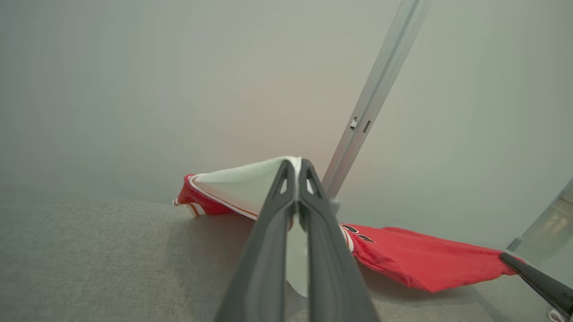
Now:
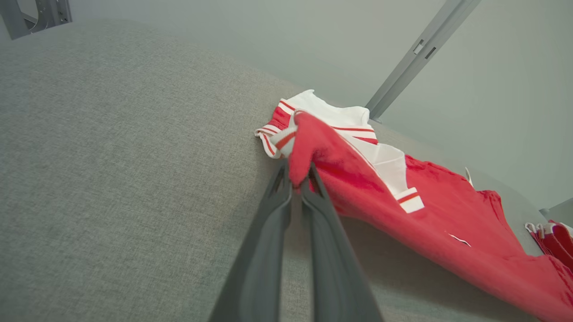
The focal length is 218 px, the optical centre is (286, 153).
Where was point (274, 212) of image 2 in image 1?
on the gripper
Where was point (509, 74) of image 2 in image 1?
[445, 128]
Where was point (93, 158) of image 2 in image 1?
out of view
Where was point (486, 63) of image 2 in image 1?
[421, 124]
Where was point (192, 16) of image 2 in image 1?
[85, 135]
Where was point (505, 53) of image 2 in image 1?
[435, 112]
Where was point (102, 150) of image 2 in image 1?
out of view
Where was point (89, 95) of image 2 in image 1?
out of view
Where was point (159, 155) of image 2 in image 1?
out of view
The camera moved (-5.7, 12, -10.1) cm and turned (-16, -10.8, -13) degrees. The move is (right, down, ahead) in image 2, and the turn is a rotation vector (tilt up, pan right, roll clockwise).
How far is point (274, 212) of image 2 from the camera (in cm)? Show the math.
In image 1: it moves with the camera, so can't triangulate
Depth by eye: about 7.2 cm
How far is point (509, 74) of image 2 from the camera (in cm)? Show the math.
In image 1: (445, 128)
Lens distortion: too large to triangulate
Depth by eye: about 59.5 cm
